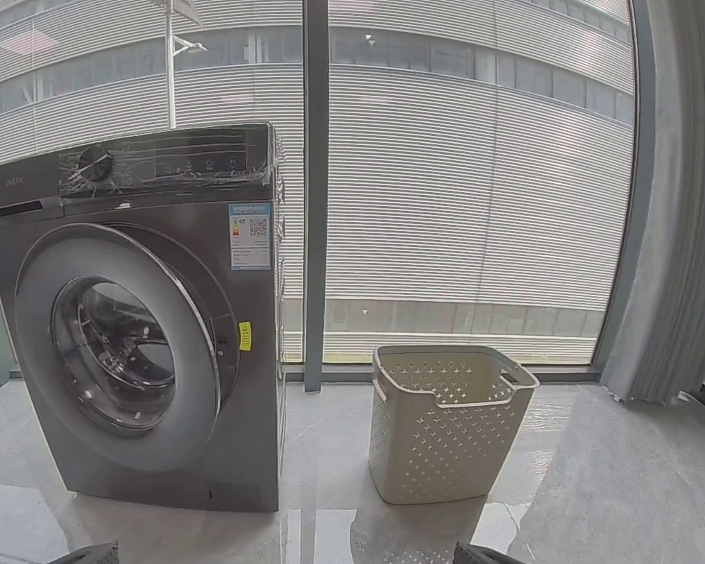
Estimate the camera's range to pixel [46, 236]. It's about 20.1 inches away.
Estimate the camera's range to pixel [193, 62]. It's about 45.5 inches away.
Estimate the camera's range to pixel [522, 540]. It's about 28.1 inches away.
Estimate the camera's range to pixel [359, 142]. It's about 50.1 inches away.
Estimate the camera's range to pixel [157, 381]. It's about 25.5 inches away.
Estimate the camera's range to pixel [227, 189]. It's about 21.8 inches away.
